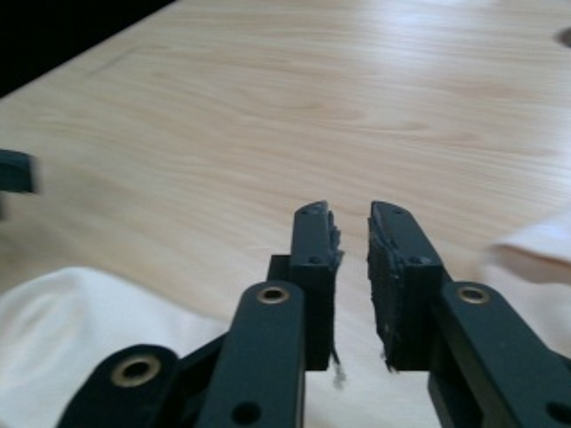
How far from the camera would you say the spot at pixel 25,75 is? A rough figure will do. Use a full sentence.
The distance between the camera and the spot at pixel 25,75 comes out to 628 mm.
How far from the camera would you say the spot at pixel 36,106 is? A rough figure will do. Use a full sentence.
The distance between the camera and the spot at pixel 36,106 comes out to 445 mm.
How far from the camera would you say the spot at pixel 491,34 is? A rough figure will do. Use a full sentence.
The distance between the camera and the spot at pixel 491,34 comes out to 343 mm.
